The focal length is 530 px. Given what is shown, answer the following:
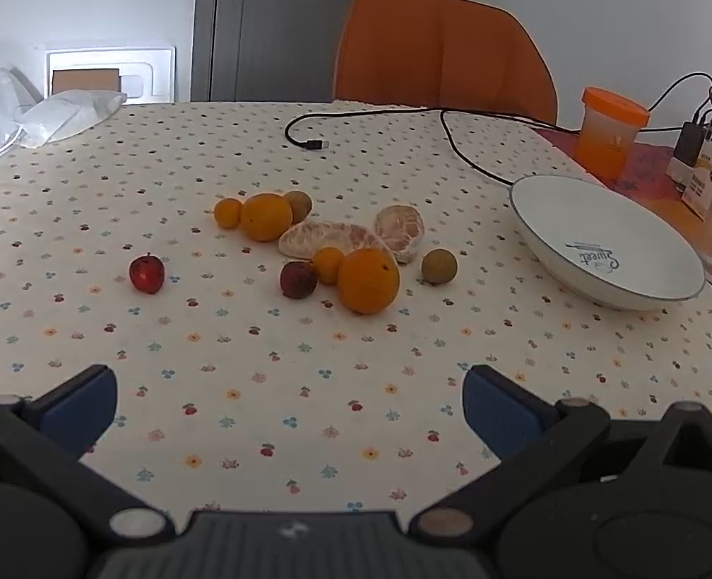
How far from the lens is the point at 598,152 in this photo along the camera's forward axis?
662 millimetres

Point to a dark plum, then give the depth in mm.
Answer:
(297, 280), 348 mm

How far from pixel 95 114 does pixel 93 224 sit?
0.715 feet

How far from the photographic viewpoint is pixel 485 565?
56 millimetres

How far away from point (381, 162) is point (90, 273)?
0.340m

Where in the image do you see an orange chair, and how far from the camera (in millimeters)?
(444,56), 954 millimeters

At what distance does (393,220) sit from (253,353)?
18.6 centimetres

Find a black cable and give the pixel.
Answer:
(369, 114)

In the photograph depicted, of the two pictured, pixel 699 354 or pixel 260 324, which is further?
pixel 699 354

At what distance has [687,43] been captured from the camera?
0.899m

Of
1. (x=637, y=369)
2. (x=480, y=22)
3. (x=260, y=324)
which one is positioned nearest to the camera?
(x=260, y=324)

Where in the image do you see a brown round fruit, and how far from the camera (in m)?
(438, 266), 0.388 m

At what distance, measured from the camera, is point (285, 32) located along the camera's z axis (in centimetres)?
172.4

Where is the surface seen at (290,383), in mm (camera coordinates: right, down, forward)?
(-36, 54, 294)

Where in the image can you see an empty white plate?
[645, 293]

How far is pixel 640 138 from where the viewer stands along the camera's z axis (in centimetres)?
105.9

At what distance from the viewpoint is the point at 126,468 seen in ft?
0.745

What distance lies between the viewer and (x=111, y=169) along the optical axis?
45.4 cm

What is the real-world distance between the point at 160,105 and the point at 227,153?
0.173 m

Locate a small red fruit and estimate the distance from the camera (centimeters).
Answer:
(147, 273), 32.3 centimeters

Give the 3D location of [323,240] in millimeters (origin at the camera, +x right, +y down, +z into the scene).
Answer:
(-24, -36, 393)

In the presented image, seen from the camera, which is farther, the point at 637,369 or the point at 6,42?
the point at 6,42

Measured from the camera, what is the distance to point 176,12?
5.107 feet
